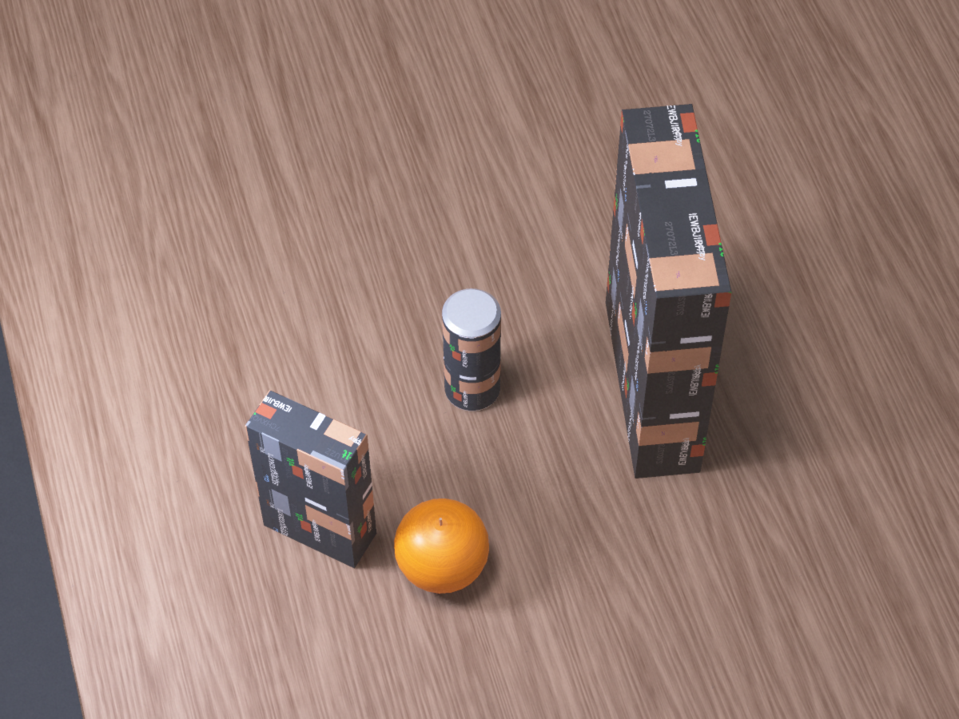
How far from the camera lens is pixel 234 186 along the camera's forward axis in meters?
2.103

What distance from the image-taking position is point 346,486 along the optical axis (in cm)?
174.0

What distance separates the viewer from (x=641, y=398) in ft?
5.960

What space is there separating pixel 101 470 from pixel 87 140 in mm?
399

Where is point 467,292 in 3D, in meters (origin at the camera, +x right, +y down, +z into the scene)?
(-0.011, -0.060, 1.866)

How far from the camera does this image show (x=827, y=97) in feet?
7.102

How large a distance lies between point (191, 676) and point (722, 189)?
73.3cm

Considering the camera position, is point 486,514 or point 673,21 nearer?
point 486,514

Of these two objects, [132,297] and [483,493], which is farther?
[132,297]

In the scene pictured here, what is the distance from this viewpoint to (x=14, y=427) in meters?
3.057

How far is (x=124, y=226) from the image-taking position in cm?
207.5

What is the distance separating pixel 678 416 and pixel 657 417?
19mm

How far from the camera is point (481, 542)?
71.26 inches

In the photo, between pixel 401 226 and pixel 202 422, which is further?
pixel 401 226

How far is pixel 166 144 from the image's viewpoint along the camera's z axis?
2.133 m

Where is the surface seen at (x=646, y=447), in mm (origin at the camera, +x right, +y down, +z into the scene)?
(152, 80, 1867)

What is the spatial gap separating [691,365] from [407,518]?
285 millimetres
